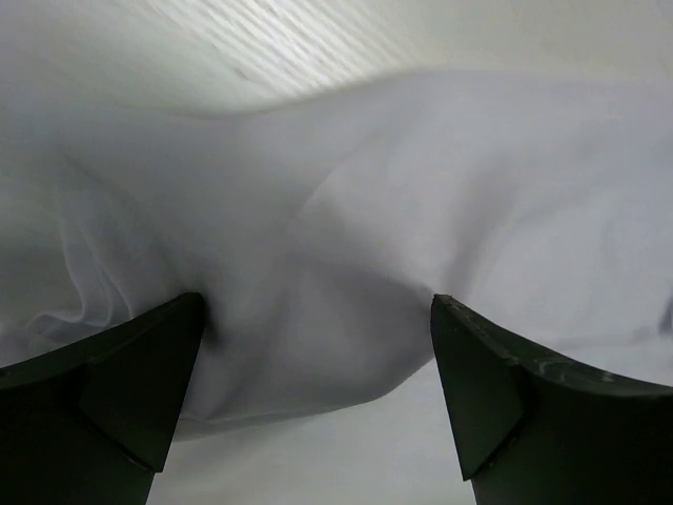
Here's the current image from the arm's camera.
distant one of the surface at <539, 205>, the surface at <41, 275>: The surface at <539, 205>
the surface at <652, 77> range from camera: 17.0 cm
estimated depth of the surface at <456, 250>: 16.9 cm
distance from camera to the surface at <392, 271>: 15.8 cm
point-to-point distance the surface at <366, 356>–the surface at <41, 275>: 11.9 cm
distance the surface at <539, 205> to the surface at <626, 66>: 6.2 cm
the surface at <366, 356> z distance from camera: 17.1 cm
